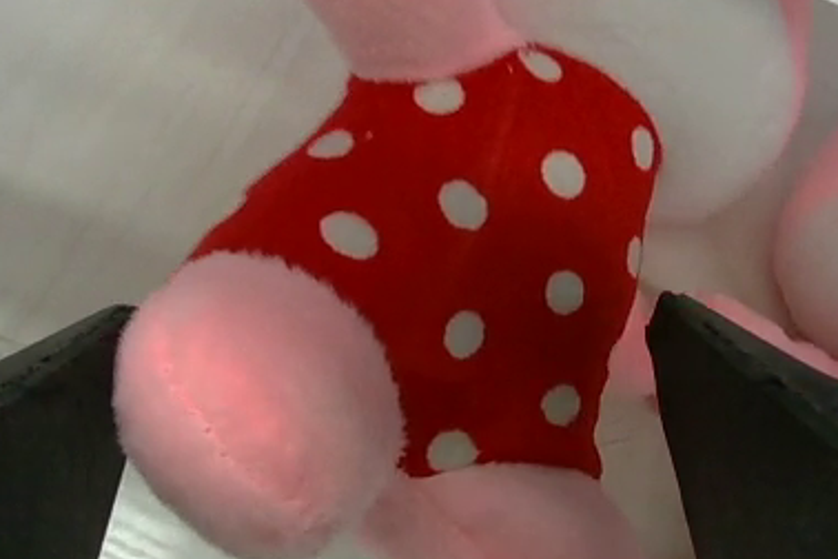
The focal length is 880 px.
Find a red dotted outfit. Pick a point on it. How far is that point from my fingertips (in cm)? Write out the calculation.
Where the fingertips would meet: pixel (397, 321), depth: about 14.9 cm
Red dotted outfit: pixel (471, 207), depth: about 14.0 cm
Ahead = object depth - fingertip depth = 14.0 - 14.9 = -0.9 cm
Right of the fingertips: about 1.2 cm
Down from the fingertips: about -1.9 cm
Distance = sqrt(ahead^2 + right^2 + down^2) = sqrt((-0.9)^2 + 1.2^2 + (-1.9)^2) = 2.4 cm
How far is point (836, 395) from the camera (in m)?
0.097
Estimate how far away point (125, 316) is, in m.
0.139
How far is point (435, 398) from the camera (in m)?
0.136
